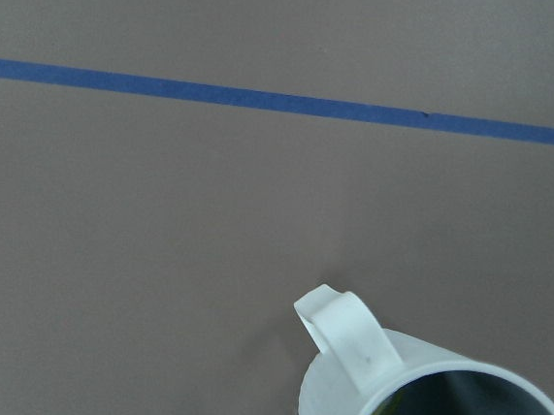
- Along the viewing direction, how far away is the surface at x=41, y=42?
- About 23.8 cm.
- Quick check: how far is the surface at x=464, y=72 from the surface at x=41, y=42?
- About 23.1 cm.
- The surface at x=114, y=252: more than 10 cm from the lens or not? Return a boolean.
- True
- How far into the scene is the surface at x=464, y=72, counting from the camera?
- About 25.6 cm.
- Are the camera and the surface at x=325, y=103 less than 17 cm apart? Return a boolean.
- False
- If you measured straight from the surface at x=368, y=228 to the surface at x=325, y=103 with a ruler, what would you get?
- About 7.2 cm.
